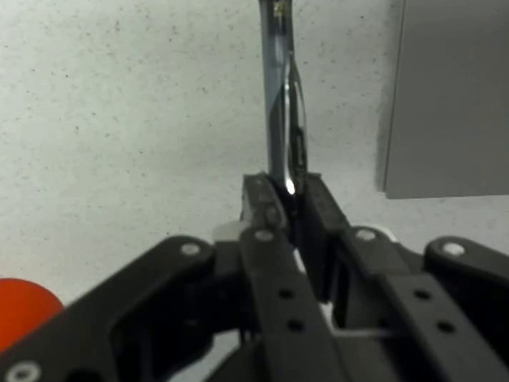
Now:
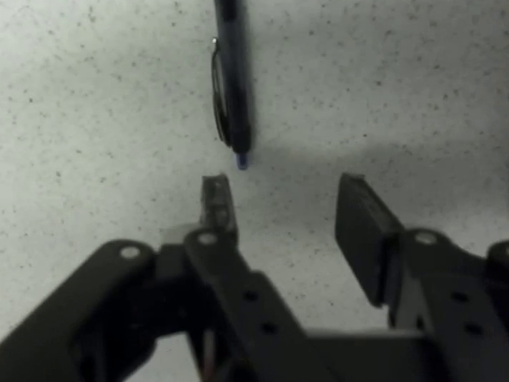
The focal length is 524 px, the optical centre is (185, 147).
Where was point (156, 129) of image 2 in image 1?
[150, 105]
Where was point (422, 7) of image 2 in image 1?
[327, 50]
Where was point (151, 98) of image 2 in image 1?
[149, 84]
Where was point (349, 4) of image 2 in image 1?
hidden
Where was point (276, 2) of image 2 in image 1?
[237, 35]
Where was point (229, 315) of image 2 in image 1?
on the gripper
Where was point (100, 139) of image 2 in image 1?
[110, 107]
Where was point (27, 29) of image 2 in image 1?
[73, 30]
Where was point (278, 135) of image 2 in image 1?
[230, 118]
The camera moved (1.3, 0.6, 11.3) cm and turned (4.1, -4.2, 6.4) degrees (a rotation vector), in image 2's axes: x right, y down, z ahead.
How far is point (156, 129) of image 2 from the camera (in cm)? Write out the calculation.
Match in image 1: (150, 105)
Lens distortion: small
Corrected for the turn = (150, 105) rotated by (-4.1, 4.2, -6.4) degrees = (186, 145)
Parallax in x = 186 − 156 = 30 px
Pixels from centre = 186 − 185 = 1 px
Depth = (focal length × move right − pixels from centre × move ahead) / parallax = (524 × 1.3 − 1 × 11.3) / 30 = (681.2 − 11.3) / 30 = 669.9 / 30 = 22.3 cm
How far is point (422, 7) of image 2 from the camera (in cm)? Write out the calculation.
Match in image 1: (327, 50)
Lens distortion: small
Corrected for the turn = (327, 50) rotated by (-4.1, 4.2, -6.4) degrees = (357, 69)
Parallax in x = 357 − 422 = -65 px
Pixels from centre = 357 − 185 = 172 px
Depth = (focal length × move right − pixels from centre × move ahead) / parallax = (524 × 1.3 − 172 × 11.3) / (-65) = (681.2 − 1943.6) / (-65) = -1262.4 / (-65) = 19.4 cm
